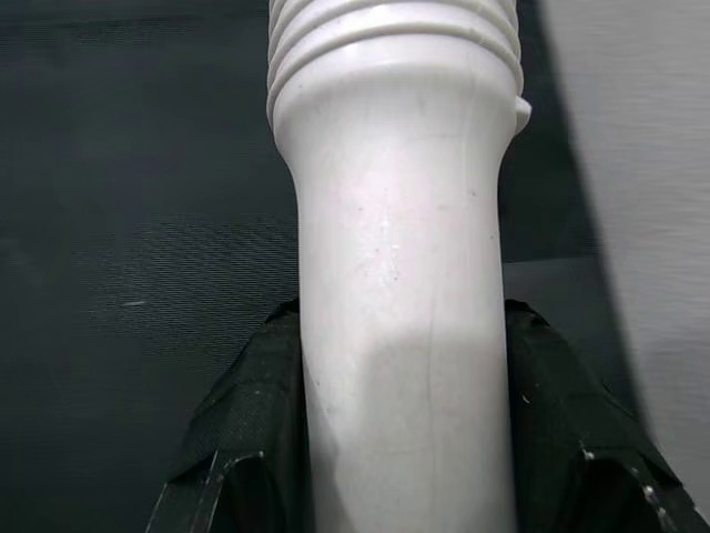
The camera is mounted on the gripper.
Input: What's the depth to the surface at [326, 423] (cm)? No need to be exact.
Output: About 7 cm
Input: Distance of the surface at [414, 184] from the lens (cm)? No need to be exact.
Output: About 7 cm
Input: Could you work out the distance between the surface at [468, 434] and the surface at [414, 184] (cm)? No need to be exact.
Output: About 4 cm
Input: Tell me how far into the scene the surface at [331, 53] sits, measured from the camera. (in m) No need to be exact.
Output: About 0.07 m
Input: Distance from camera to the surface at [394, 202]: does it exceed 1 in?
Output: Yes
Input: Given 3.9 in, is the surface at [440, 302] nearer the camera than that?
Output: Yes
